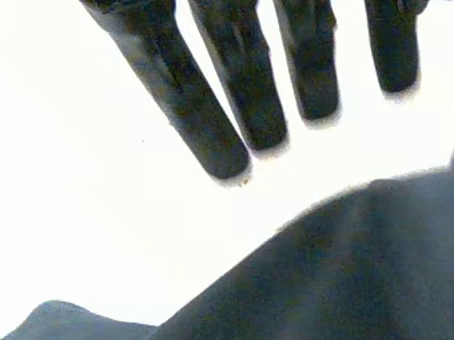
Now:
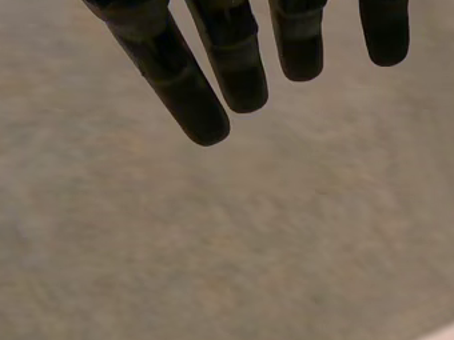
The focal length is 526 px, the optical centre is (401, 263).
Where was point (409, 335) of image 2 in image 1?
out of view
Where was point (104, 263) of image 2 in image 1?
out of view
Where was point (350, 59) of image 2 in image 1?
out of view
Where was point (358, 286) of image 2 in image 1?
out of view
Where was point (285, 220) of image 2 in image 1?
out of view
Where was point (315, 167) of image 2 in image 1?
out of view
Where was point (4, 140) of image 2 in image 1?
out of view
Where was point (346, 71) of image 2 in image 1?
out of view
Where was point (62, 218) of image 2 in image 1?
out of view
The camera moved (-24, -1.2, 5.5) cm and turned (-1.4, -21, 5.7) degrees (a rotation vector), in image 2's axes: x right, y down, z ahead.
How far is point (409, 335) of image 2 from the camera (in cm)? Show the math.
Same point in image 1: out of view, so can't triangulate
Depth by eye: about 65.3 cm
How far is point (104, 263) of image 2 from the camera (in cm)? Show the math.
Same point in image 1: out of view, so can't triangulate
Depth by eye: about 55.4 cm
